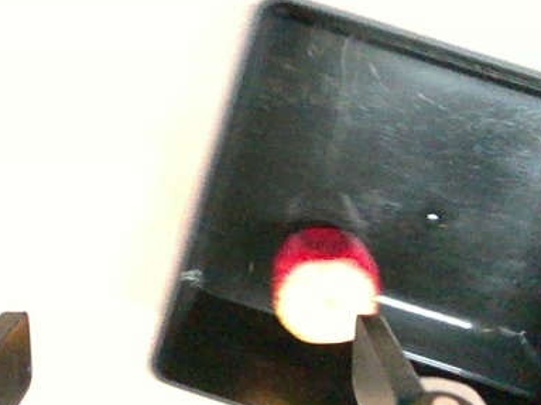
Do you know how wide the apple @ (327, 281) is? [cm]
I'd estimate 6.8 centimeters.
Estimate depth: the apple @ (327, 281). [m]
0.338 meters or so.
